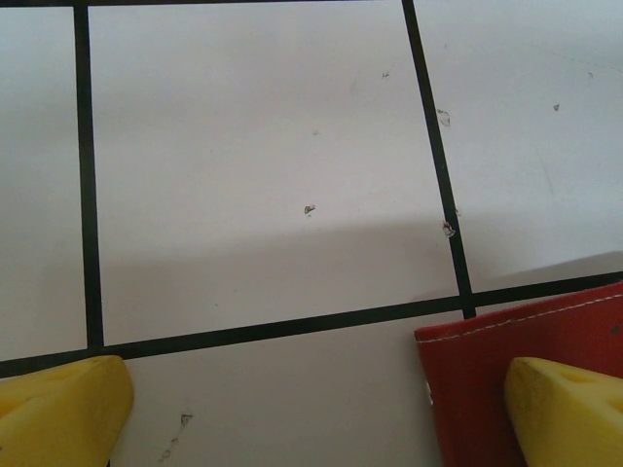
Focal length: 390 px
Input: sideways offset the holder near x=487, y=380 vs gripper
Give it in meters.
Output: 0.044m to the right, more or less.
